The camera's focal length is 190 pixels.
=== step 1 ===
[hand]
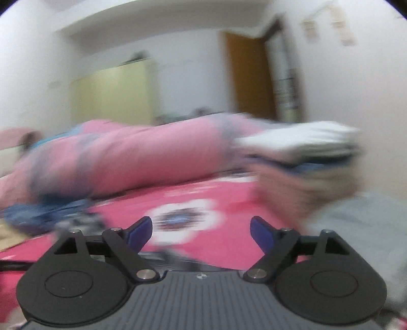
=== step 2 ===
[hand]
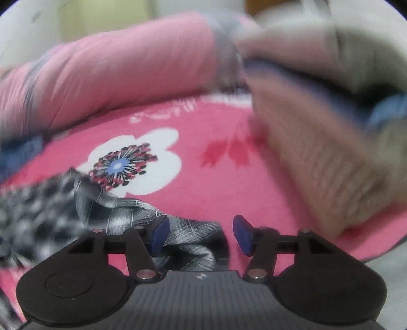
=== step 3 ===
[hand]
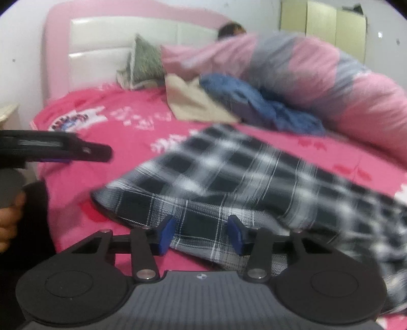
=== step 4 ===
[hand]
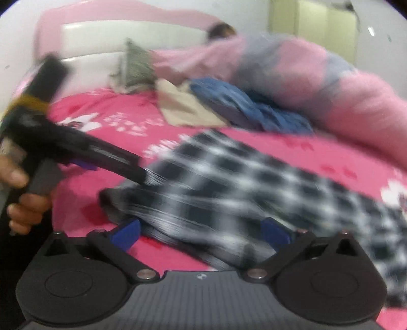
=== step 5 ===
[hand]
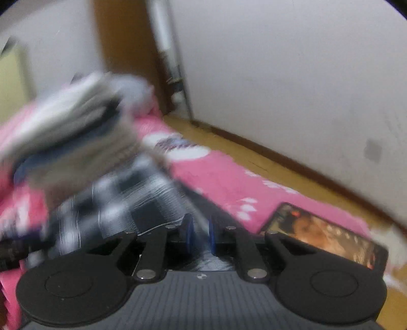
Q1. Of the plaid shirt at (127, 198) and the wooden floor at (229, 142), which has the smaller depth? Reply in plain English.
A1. Of the plaid shirt at (127, 198) and the wooden floor at (229, 142), the camera is closer to the plaid shirt.

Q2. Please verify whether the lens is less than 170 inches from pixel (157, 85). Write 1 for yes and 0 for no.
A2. 1

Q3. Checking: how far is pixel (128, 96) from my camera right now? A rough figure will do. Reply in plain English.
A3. The estimated depth of pixel (128, 96) from the camera is 29 inches.

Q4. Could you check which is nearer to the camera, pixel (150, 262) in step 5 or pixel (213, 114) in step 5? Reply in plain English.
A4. Checking pixel (150, 262) in step 5 against pixel (213, 114) in step 5, the one with less depth is pixel (150, 262) in step 5.

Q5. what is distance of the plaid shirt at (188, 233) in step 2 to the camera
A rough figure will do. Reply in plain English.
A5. The camera's distance to the plaid shirt at (188, 233) in step 2 comes out to 7 inches.

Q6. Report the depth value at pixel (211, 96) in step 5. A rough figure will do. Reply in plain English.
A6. The distance between the lens and pixel (211, 96) in step 5 is 62 inches.

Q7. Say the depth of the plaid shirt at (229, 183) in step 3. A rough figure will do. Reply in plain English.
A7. The range from the camera to the plaid shirt at (229, 183) in step 3 is 9 inches.

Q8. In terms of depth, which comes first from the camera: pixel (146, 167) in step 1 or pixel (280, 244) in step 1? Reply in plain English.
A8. For pixel (146, 167) in step 1 versus pixel (280, 244) in step 1, closer to the camera is pixel (280, 244) in step 1.

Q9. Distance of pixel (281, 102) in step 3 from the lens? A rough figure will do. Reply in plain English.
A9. Pixel (281, 102) in step 3 sits 23 inches from the camera.

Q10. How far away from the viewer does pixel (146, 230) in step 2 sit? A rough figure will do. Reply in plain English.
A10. Pixel (146, 230) in step 2 appears at a camera distance of 4 inches.

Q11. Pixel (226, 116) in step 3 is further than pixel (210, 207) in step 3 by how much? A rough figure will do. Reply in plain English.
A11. From the viewpoint, pixel (226, 116) in step 3 is farther than pixel (210, 207) in step 3 by approximately 11 inches.

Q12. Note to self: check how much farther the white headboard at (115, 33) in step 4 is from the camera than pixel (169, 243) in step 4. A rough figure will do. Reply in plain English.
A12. The distance from the camera to the white headboard at (115, 33) in step 4 exceeds that to pixel (169, 243) in step 4 by 20 inches.

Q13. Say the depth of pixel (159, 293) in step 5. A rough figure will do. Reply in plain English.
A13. Relative to the camera, pixel (159, 293) in step 5 sits at a depth of 2 inches.

